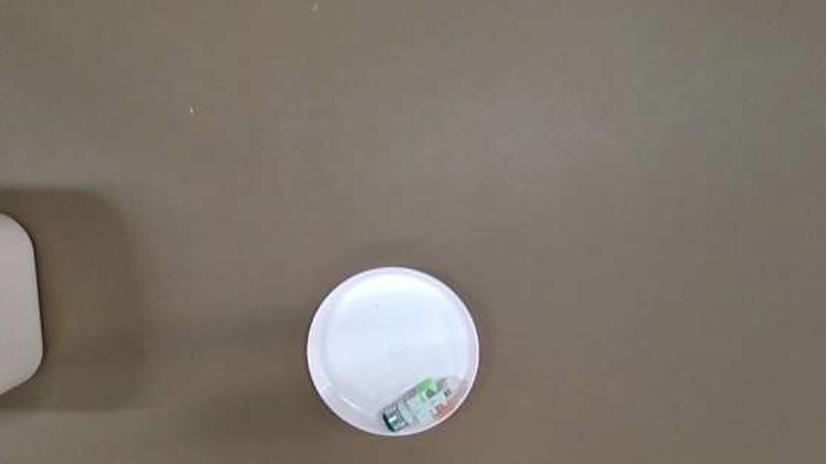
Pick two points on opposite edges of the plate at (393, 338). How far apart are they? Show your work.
Physical span: about 18.6 cm
Opposite edges: (307, 351), (479, 351)
Span in the image = 479 - 307 = 172 px
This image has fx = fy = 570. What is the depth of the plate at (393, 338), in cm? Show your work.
Distance = focal length * physical span / span in the image = 570 * 18.6 / 172 = 61.6 cm
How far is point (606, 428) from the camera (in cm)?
62.6
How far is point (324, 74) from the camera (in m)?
0.588
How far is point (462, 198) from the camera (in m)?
0.598
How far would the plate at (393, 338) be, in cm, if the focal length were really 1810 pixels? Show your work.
Distance = focal length * physical span / span in the image = 1810 * 18.6 / 172 = 195.7 cm
